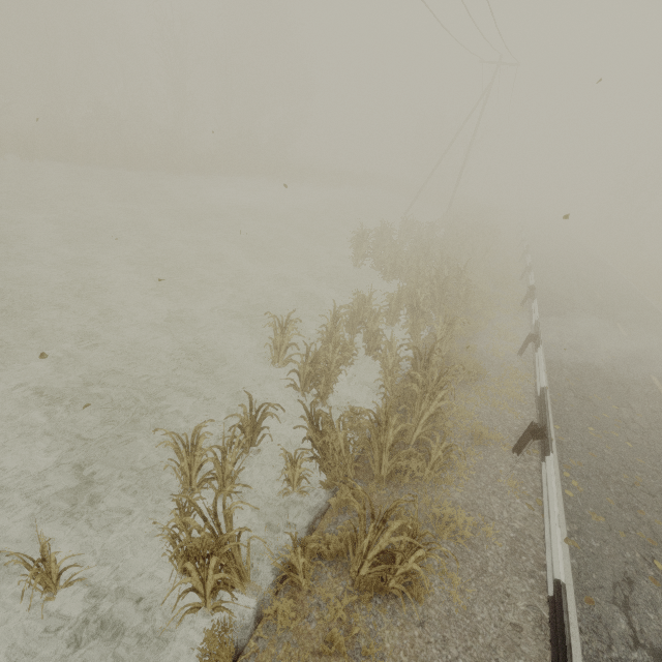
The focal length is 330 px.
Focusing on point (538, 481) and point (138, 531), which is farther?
point (538, 481)

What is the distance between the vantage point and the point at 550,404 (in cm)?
903

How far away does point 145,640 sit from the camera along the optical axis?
4164mm

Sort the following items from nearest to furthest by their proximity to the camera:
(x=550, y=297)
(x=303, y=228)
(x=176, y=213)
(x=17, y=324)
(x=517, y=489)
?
(x=517, y=489), (x=17, y=324), (x=550, y=297), (x=176, y=213), (x=303, y=228)

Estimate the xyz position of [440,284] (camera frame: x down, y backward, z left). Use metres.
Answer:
(-1.70, -12.26, -4.04)

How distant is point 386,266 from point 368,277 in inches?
40.5

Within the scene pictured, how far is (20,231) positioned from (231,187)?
55.6ft

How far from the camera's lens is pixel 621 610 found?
486 cm

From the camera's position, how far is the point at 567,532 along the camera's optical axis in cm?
582

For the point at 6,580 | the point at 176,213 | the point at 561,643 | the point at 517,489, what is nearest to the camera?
the point at 561,643

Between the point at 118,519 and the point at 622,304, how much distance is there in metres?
24.0

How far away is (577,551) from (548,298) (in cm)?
1445

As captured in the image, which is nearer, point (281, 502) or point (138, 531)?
point (138, 531)

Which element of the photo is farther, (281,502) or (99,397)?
(99,397)

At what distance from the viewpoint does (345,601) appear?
4.05 m

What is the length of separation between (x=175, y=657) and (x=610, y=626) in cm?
589

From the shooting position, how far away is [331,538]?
4.95 m

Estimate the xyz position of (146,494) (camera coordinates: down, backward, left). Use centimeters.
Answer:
(281, -568, 317)

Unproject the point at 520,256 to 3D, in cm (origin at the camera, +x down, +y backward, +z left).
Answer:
(-559, -2469, -1416)

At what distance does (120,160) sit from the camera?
25641mm

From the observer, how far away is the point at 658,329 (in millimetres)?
16062
